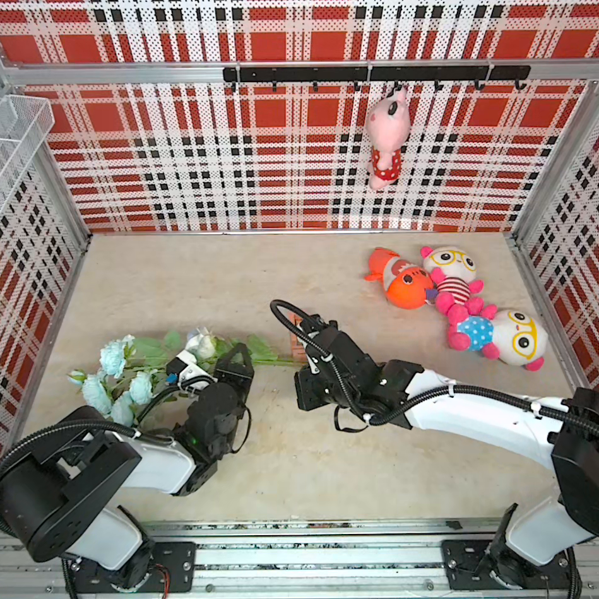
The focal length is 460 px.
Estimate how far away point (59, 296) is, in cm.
116.9
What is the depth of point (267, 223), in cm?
127.8
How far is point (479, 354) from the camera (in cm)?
98.0
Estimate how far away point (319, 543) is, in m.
0.78
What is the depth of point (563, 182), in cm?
109.8
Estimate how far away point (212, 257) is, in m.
1.20
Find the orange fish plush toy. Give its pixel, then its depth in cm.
(406, 286), 101.3 cm
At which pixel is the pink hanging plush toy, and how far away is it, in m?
(388, 118), 0.916 m
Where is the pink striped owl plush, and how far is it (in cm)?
(454, 272), 106.4 cm
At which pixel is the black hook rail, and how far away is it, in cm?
(480, 74), 90.0 cm
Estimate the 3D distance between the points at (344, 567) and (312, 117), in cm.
87.8
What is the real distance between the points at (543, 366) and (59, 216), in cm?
117.4
